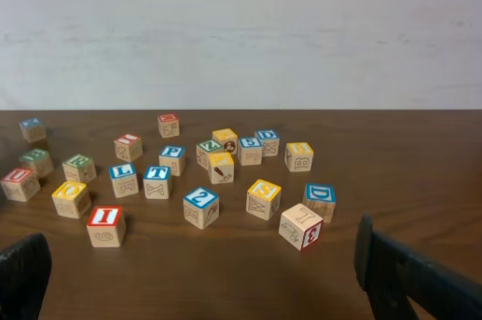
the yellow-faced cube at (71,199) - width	4 centimeters
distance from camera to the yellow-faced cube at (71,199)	34 centimeters
